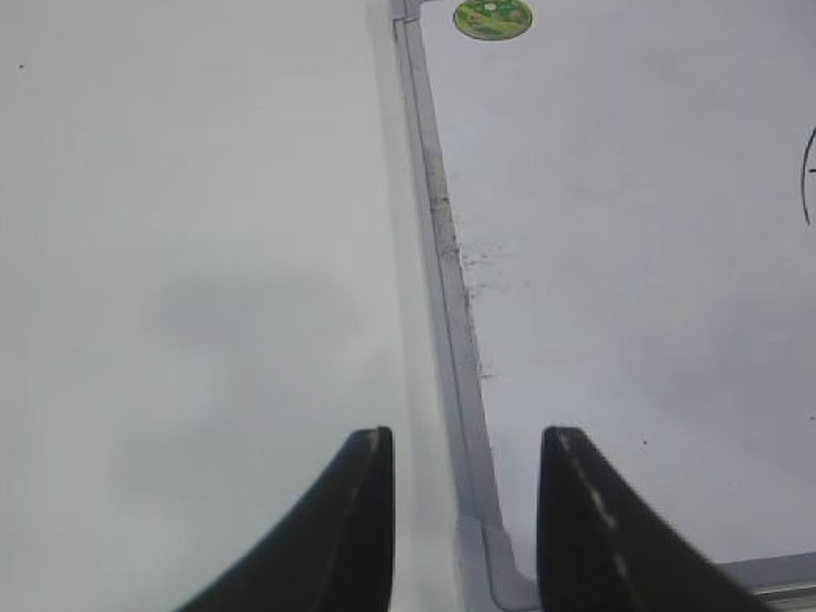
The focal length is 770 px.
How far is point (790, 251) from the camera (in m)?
0.40
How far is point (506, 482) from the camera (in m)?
0.33
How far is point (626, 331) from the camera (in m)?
0.37
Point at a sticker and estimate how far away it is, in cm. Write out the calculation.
Position in the image: (488, 16)
Opposite edges: (454, 18), (532, 18)
Span in the image = 532 - 454 = 78 px
True span ≈ 5.4 cm
Depth = focal length × true span / span in the image = 770 × 5.4 / 78 = 53.3 cm
